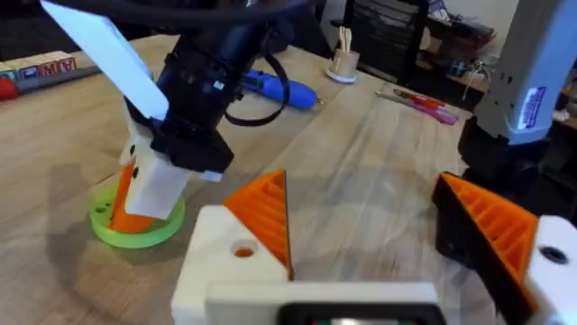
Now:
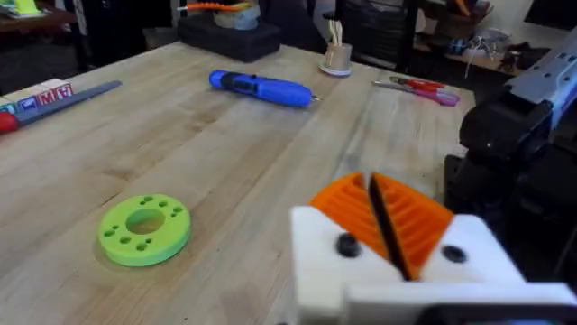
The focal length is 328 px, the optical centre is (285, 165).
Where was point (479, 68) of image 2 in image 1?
[476, 91]
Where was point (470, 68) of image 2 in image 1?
[468, 90]
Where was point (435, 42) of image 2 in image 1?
[438, 62]
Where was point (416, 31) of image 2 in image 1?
[421, 48]
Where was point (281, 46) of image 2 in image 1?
[289, 46]
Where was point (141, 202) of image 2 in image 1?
hidden
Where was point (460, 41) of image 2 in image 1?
[461, 64]
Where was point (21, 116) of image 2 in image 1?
[21, 85]
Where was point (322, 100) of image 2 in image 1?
[326, 104]
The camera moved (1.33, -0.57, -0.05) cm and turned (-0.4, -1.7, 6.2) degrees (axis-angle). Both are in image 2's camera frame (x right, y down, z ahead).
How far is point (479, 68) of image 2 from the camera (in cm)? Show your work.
In image 1: (476, 91)
Lens distortion: small
With the camera's turn undone = (476, 91) rotated by (0.4, 1.7, -6.2) degrees = (480, 66)
Disparity in y = 66 − 68 = -2 px, too small to triangulate
Estimated depth ≈ 177.0 cm
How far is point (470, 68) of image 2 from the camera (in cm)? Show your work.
In image 1: (468, 90)
Lens distortion: small
With the camera's turn undone = (468, 90) rotated by (0.4, 1.7, -6.2) degrees = (472, 66)
Disparity in x = 472 − 470 = 2 px, too small to triangulate
Estimated depth ≈ 178.4 cm
